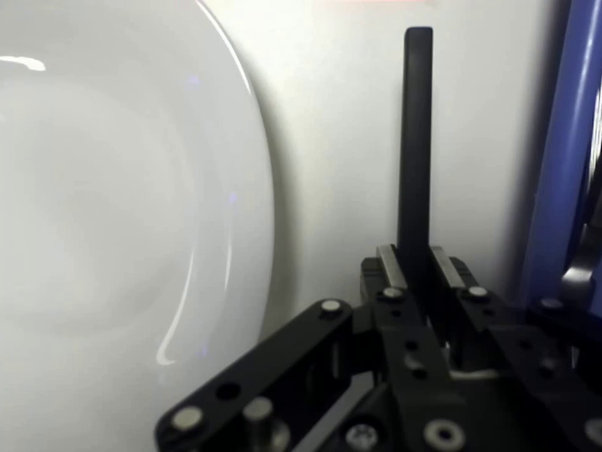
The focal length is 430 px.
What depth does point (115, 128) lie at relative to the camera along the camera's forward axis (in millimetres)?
197

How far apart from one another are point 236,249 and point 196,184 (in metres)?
0.033

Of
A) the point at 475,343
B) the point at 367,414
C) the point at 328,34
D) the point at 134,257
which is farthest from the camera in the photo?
the point at 134,257

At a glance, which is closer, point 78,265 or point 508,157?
point 508,157

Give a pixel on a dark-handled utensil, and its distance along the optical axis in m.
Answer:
(417, 138), 0.163 m

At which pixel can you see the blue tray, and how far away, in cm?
[566,144], 14.2 cm

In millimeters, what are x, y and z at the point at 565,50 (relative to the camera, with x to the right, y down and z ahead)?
(90, -60, 141)

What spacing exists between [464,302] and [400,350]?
0.036m

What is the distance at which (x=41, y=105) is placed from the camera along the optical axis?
19.8 cm

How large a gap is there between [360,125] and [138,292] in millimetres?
129

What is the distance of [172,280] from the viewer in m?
0.200

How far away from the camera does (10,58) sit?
19.3 centimetres

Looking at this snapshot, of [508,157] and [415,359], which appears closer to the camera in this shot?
[415,359]

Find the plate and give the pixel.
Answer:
[78,208]

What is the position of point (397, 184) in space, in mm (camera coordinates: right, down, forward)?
(44, -19, 193)

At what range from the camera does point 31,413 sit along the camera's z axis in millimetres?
206

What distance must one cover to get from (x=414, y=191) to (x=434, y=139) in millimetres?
38

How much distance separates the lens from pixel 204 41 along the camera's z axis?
167 millimetres

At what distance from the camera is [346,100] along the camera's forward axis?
18.9 centimetres

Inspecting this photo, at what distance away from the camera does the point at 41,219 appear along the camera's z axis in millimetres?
208
